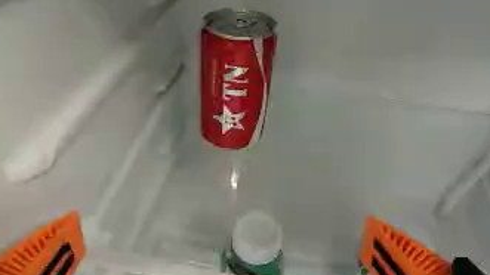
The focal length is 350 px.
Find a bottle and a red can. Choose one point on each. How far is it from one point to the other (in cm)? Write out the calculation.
Bottle: pixel (253, 255), depth ~ 27.6 cm
Red can: pixel (237, 37), depth ~ 24.2 cm
Gap across the image ~ 16.0 cm
Depth gap = 27.6 - 24.2 = 3.4 cm
Total distance = sqrt(gap across the image**2 + depth gap**2) = sqrt(16.0**2 + 3.4**2) = 16.4 cm
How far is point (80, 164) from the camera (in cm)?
22.6
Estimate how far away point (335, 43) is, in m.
0.375
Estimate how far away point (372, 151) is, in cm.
44.1
